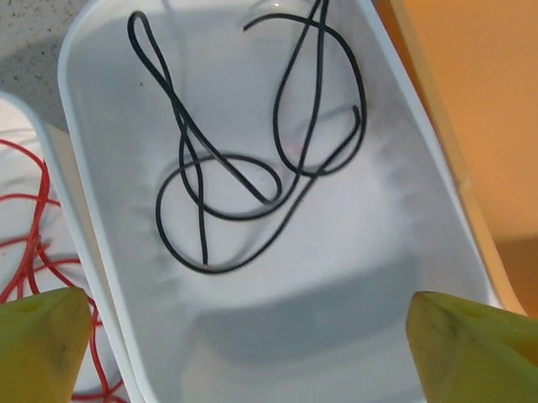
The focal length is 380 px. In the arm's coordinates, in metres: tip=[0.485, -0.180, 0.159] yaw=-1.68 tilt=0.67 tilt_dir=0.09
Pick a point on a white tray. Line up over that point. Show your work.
White tray: at (302, 327)
Spot straight below the gripper: (283, 270)
Offset right in the image ≈ 0.011 m
Offset up in the image ≈ -0.033 m
Image right, in the arm's axes = (cos(yaw), sin(yaw)) = (cos(-1.68), sin(-1.68)) = (-0.109, -0.994)
Image up, in the arm's axes = (-sin(yaw), cos(yaw)) = (0.994, -0.109)
Move = offset right × image right + offset up × image up = 0.011 × (-0.109, -0.994) + (-0.033) × (0.994, -0.109) = (-0.034, -0.007) m
Target = tip + move = (0.485, -0.180) + (-0.034, -0.007) = (0.451, -0.187) m
Distance to move = √((-0.034)² + (-0.007)²) = 0.035 m
Lined up before moving (within 0.02 m)? 0.035 ≥ 0.02, so no
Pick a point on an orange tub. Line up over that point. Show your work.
Orange tub: at (467, 4)
Spot straight below the gripper: (283, 270)
Offset right in the image ≈ 0.115 m
Offset up in the image ≈ 0.159 m
Image right, in the arm's axes = (cos(yaw), sin(yaw)) = (cos(-1.68), sin(-1.68)) = (-0.109, -0.994)
Image up, in the arm's axes = (-sin(yaw), cos(yaw)) = (0.994, -0.109)
Move = offset right × image right + offset up × image up = 0.115 × (-0.109, -0.994) + 0.159 × (0.994, -0.109) = (0.146, -0.132) m
Target = tip + move = (0.485, -0.180) + (0.146, -0.132) = (0.631, -0.312) m
Distance to move = √(0.146² + (-0.132)²) = 0.197 m
Lined up before moving (within 0.02 m)? 0.197 ≥ 0.02, so no
